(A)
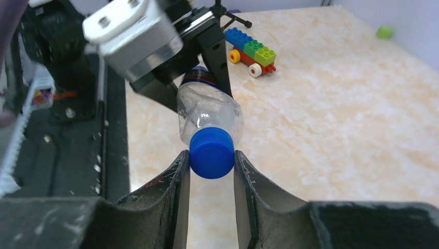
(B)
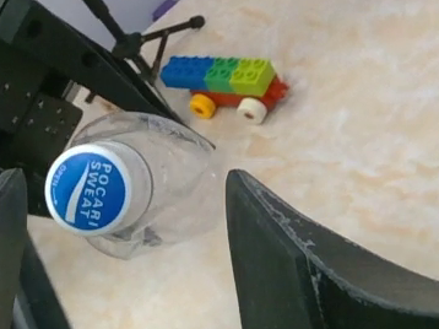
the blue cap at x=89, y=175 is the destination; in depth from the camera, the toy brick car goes closer
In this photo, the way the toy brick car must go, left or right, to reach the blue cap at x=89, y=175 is left.
